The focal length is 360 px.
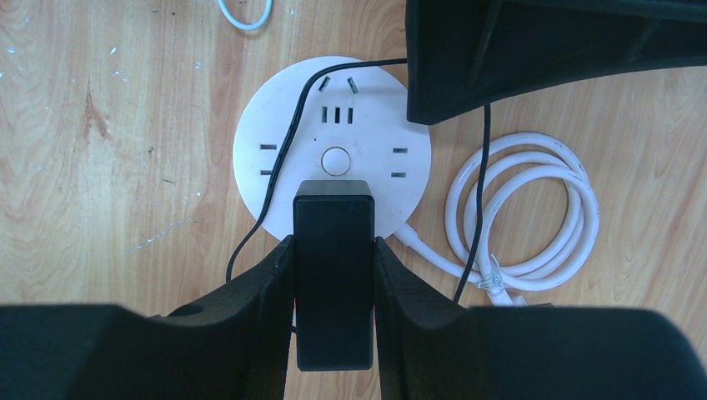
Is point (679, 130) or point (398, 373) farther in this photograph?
point (679, 130)

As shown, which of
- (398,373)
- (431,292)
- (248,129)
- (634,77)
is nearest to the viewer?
(398,373)

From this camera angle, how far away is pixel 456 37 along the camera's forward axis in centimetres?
12.0

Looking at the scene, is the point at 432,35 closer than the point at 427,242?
Yes

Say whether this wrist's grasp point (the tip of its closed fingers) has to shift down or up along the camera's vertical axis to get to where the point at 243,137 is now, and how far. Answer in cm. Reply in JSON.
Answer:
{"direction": "up", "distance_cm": 4.8}

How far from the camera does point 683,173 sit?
9.80 inches

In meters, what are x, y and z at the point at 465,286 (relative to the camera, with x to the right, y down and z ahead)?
(0.079, 0.060, 0.245)

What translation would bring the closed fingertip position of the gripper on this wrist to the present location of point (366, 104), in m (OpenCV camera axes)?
(0.014, -0.065, 0.027)

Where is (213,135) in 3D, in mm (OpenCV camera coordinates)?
(-75, -34, 196)

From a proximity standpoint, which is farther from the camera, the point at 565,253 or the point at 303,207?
the point at 565,253

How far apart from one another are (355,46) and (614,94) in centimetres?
17.0

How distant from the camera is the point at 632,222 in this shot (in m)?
0.252

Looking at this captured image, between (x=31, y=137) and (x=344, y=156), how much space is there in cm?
16.1

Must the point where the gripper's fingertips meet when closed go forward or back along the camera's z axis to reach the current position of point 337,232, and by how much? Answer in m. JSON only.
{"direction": "back", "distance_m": 0.019}

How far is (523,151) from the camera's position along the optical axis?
0.742 feet

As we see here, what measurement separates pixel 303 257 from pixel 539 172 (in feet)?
0.557

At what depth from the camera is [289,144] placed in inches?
6.71

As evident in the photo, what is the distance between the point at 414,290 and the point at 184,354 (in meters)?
0.056

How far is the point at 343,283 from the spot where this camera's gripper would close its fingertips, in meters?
0.020

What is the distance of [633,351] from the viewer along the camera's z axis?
3.2 centimetres

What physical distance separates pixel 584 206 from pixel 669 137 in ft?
0.256

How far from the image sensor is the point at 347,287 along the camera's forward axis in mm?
134

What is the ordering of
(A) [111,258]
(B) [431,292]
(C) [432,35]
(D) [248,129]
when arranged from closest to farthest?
(B) [431,292]
(C) [432,35]
(D) [248,129]
(A) [111,258]

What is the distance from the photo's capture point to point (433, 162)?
0.719ft

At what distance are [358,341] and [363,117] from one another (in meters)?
0.103

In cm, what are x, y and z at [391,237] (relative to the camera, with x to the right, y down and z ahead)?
(2.6, 2.5, 22.7)

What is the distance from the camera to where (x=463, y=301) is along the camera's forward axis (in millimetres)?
248
